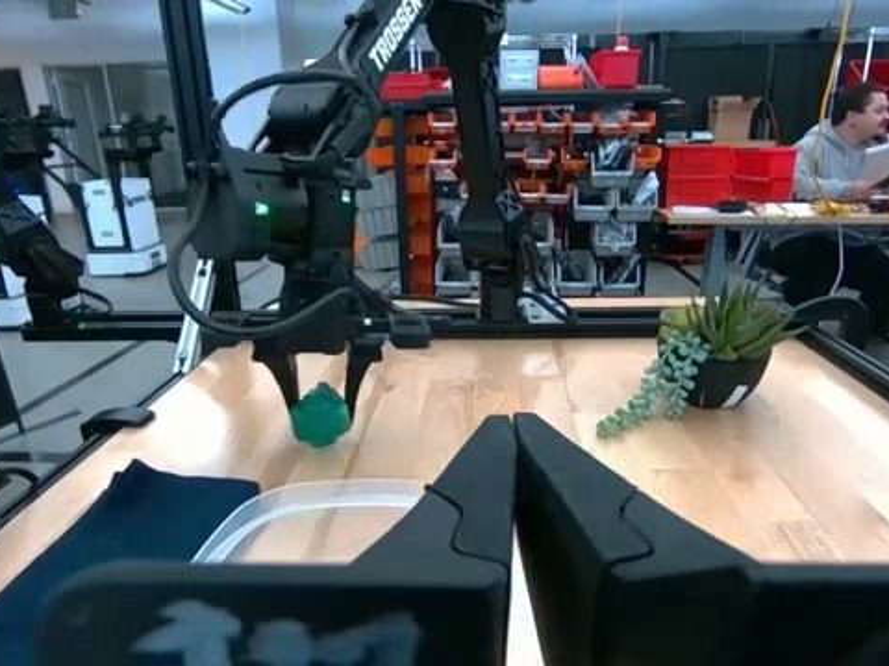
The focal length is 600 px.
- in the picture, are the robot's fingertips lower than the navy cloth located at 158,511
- No.
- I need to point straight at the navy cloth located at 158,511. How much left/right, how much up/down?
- Relative to where the gripper currently aims, the navy cloth located at 158,511 lies 7.9 inches to the left and 7.4 inches down.
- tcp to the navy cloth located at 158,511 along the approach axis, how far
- Along the gripper's pointing direction, the navy cloth located at 158,511 lies ahead of the fingertips by 8.9 inches.
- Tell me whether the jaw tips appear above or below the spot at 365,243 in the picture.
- The jaw tips appear below the spot at 365,243 in the picture.
